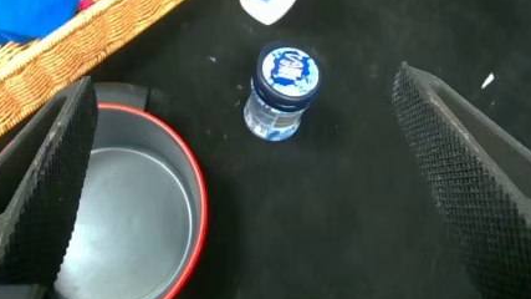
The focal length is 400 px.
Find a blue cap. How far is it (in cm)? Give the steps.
Pixel: (287, 70)
Edge pixels: (256, 68), (318, 88)
Span in the image = √((318 - 256)² + (88 - 68)²) = 65 px
Actual span ≈ 4.5 cm
Depth = focal length × actual span / span in the image = 400 × 4.5 / 65 = 27.7 cm
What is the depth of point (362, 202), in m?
0.324
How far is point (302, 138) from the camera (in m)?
0.346
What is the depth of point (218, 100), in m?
0.358
